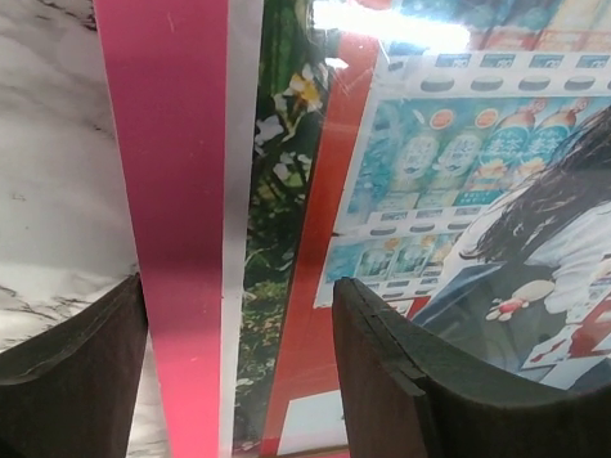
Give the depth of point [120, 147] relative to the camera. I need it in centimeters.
9.8
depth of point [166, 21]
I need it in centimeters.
8.3
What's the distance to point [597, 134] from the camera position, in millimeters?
141
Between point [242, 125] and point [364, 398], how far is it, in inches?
2.6
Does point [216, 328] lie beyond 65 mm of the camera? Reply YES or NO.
YES
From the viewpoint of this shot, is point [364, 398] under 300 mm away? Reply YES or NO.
YES
